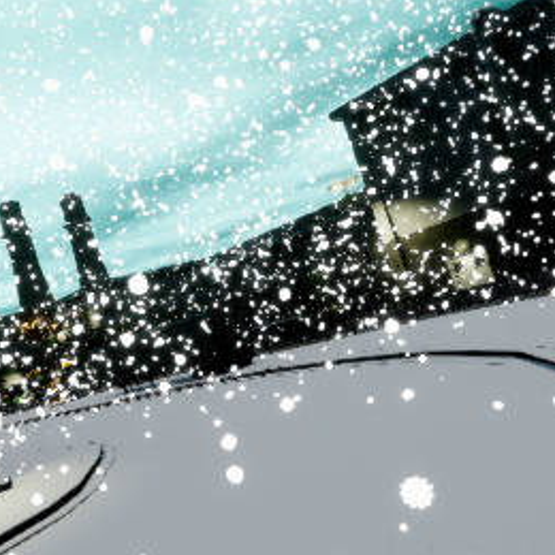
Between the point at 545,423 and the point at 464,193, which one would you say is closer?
the point at 545,423

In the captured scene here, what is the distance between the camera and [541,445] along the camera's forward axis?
35.2 ft

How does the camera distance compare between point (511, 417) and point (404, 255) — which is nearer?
point (511, 417)

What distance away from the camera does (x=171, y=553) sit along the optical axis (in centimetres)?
1002

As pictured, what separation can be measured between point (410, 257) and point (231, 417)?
32.9m

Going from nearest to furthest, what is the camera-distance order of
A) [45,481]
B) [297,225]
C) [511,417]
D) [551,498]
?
[551,498]
[511,417]
[45,481]
[297,225]

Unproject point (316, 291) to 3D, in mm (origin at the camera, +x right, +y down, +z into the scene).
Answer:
(2423, 1086, 50305)

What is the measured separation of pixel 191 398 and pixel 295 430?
54.6ft

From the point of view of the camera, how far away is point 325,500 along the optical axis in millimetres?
10707

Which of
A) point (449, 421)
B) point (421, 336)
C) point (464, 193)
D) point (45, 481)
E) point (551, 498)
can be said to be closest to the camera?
point (551, 498)

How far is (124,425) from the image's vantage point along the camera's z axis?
29047 mm

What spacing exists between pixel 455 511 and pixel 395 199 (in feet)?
148

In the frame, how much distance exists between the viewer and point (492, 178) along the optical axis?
47.7 meters

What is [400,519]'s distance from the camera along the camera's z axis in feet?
29.8

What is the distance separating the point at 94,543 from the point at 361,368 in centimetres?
1510

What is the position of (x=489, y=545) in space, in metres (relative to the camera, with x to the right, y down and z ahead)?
(2.15, 2.84, 7.67)

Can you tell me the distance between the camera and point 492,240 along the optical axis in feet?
159

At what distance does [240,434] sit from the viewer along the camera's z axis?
18.7 metres

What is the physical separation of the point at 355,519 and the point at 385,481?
5.07 ft

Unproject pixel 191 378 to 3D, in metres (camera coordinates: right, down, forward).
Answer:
(-5.65, 6.42, 42.41)

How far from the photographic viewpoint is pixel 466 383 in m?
17.1

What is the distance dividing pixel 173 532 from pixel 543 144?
40.3m

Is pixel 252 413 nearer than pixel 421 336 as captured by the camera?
Yes
